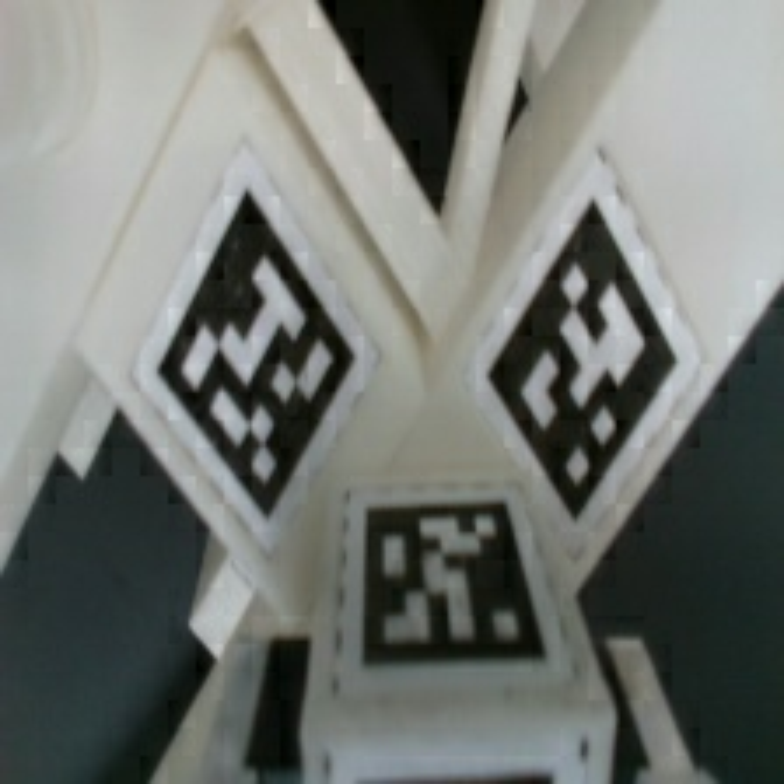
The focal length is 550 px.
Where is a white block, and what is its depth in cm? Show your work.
Pixel: (474, 663)
Edges: (316, 633), (582, 633)
Apparent size = 582 - 316 = 266 px
True size ≈ 3.1 cm
Depth = focal length * true size / apparent size = 550 * 3.1 / 266 = 6.4 cm
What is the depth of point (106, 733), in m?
0.207
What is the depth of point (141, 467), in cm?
18.7
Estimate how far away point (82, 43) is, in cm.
7.4
